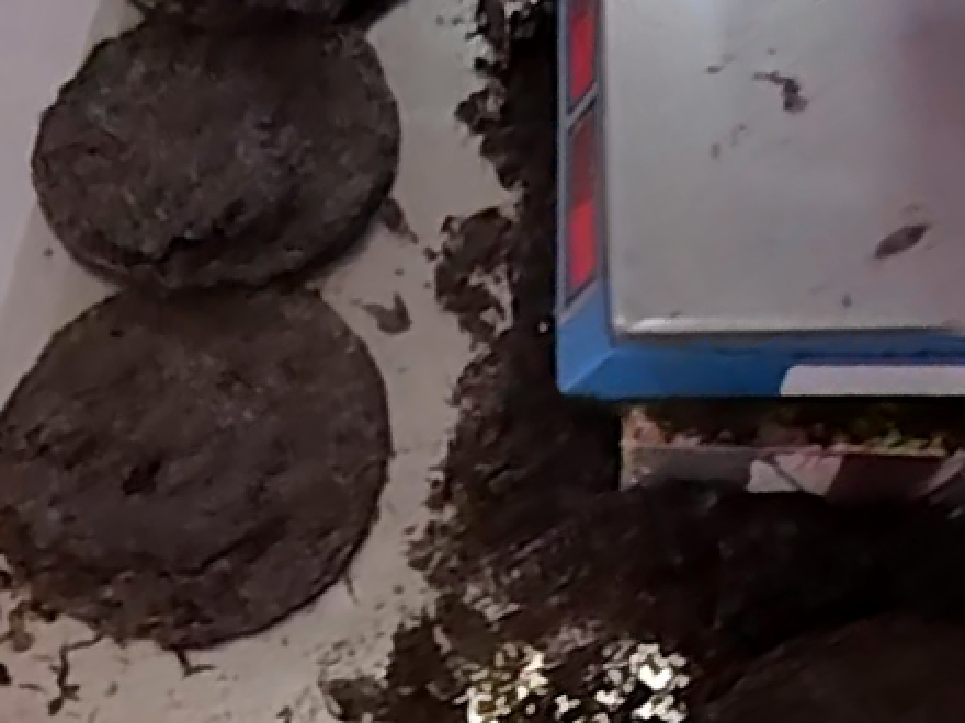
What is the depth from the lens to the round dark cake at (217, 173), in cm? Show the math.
Opposite edges: (32, 155), (400, 155)
Real size across the line of sight ≈ 20.8 cm
Size in the image = 400 - 32 = 368 px
Focal length ≈ 1230 px
Distance from the camera = focal length · real size / size in the image = 1230 · 20.8 / 368 = 69.5 cm
